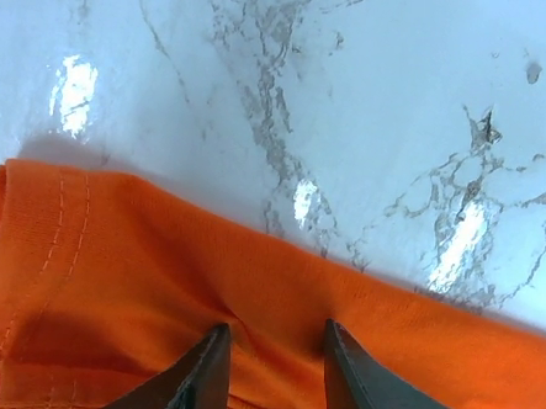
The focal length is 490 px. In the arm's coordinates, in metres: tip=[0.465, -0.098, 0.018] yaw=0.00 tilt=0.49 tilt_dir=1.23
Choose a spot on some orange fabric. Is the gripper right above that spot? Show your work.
Orange fabric: pixel (95, 276)
Spot straight below the gripper: (273, 335)
Offset right in the image ≈ -0.049 m
Offset up in the image ≈ 0.024 m
Image right, in the arm's axes = (cos(yaw), sin(yaw)) = (cos(0.00), sin(0.00)) = (1.000, 0.000)
Image up, in the arm's axes = (-sin(yaw), cos(yaw)) = (0.000, 1.000)
Move = offset right × image right + offset up × image up = -0.049 × (1.000, 0.000) + 0.024 × (0.000, 1.000) = (-0.049, 0.024) m
Target = tip + move = (0.465, -0.098) + (-0.049, 0.024) = (0.416, -0.074) m
Distance to move = √((-0.049)² + 0.024²) = 0.055 m
Lined up (within 0.02 m)? 0.055 ≥ 0.02, so no
